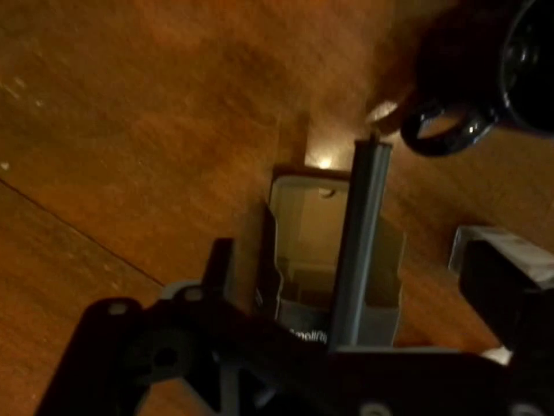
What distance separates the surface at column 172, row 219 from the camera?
12.5 in, roughly.
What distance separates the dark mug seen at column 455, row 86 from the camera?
10.7 in, roughly.
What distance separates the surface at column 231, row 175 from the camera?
12.4 in, roughly.
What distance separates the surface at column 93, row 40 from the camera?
10.8 in, roughly.
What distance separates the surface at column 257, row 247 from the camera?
13.2 in, roughly.
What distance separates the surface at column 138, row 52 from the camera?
11.1 in, roughly.
